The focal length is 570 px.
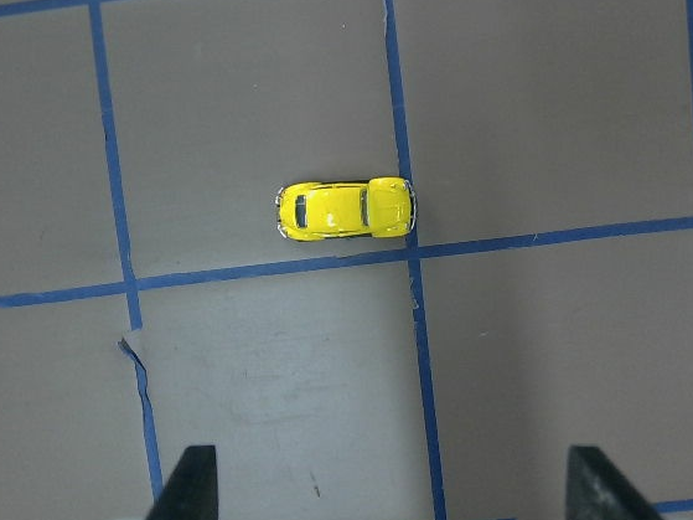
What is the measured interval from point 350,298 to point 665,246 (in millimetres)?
259

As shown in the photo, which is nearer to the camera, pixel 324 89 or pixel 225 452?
pixel 324 89

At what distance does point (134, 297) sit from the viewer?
18.87 inches

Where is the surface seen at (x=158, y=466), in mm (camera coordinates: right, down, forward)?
(-161, 176, 493)

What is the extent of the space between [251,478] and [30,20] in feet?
1.377

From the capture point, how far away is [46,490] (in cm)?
49.7

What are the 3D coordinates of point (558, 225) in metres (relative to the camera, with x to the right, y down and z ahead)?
(0.172, -0.028, 0.466)

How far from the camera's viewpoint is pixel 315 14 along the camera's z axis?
0.454 meters

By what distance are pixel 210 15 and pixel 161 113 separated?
0.087 meters

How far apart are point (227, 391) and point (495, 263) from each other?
24.7 centimetres

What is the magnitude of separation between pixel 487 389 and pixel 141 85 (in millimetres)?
378

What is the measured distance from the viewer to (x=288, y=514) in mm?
494

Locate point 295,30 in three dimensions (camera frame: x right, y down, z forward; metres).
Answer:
(-0.041, -0.184, 0.455)

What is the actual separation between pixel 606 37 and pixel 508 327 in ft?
0.798

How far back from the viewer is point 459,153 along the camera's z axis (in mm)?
462

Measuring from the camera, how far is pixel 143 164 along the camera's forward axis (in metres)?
0.468

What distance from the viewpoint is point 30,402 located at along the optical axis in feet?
1.609

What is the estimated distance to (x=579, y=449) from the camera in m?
0.141

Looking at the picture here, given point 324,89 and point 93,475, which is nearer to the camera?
point 324,89

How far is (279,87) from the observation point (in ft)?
1.509
